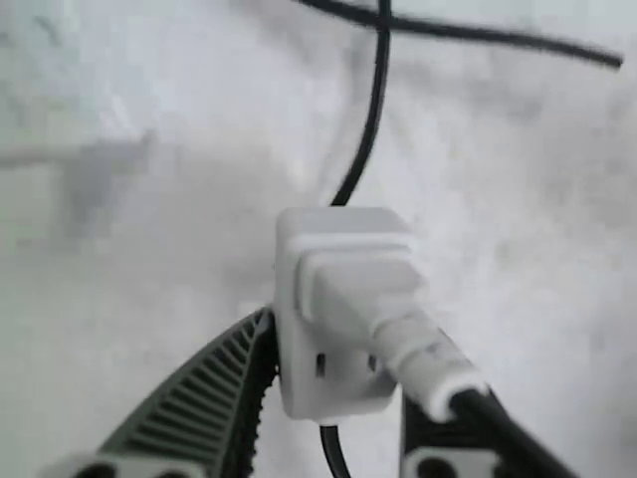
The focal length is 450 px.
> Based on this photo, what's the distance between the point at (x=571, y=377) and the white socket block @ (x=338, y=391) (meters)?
Approximately 0.116 meters
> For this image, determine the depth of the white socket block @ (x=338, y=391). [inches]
Approximately 4.5 inches
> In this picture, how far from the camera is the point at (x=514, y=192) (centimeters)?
Approximately 14.9 centimeters
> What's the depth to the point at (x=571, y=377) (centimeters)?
Approximately 17.8 centimeters
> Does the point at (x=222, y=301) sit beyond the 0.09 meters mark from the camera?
Yes
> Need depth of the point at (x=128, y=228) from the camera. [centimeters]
Approximately 16.0 centimeters
